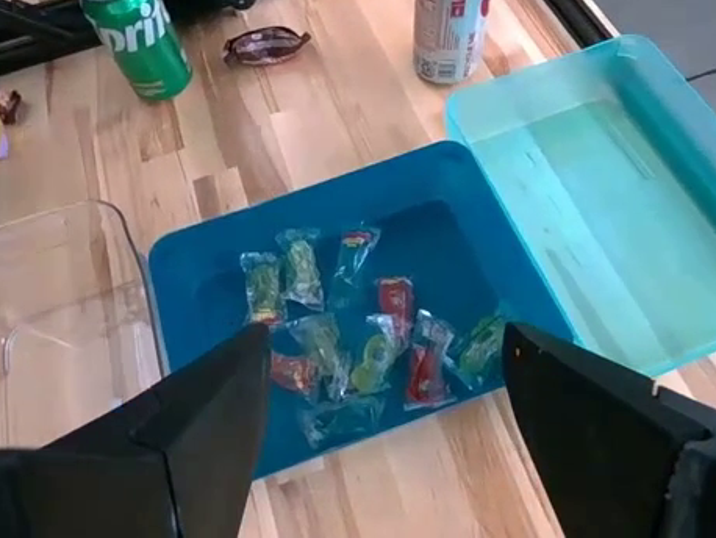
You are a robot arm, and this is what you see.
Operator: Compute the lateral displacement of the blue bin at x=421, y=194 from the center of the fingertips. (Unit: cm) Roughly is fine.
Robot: right: 5
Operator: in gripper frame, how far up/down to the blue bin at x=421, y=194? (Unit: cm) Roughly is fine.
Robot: down: 5
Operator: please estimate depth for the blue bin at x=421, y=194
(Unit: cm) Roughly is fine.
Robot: 43
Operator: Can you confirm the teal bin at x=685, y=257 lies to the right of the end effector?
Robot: Yep.
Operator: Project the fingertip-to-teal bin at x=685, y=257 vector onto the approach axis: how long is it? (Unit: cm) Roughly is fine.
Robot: 29
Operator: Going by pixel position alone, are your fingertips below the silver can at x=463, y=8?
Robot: Yep.
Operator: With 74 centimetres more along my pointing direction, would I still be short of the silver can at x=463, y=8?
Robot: Nope.
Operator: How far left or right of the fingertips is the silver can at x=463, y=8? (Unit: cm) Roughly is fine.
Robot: right: 9
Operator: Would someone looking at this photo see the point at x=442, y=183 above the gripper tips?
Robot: Yep.
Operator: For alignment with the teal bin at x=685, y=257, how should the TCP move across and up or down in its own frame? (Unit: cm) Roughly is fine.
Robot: right: 26 / down: 9
